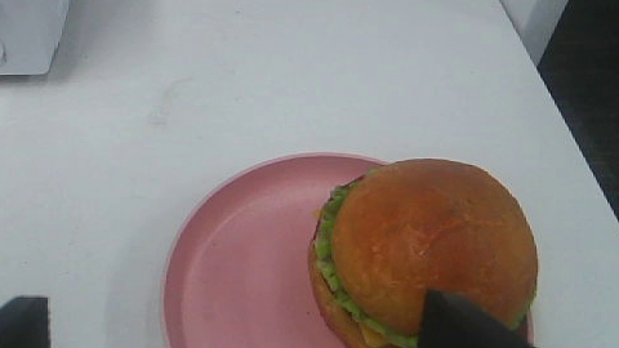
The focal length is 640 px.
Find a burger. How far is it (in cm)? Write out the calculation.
Pixel: (421, 239)
Edge pixels: (315, 296), (526, 219)
Span in pixels = √((526 − 315)² + (296 − 219)²) = 225 px
Actual span ≈ 11.7 cm
Depth = focal length × actual span ÷ span in pixels = 640 × 11.7 ÷ 225 = 33.3 cm
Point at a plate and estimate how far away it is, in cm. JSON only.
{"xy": [246, 340], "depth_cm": 37.6}
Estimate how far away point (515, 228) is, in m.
0.321
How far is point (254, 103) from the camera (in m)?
0.513
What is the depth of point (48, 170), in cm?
46.8
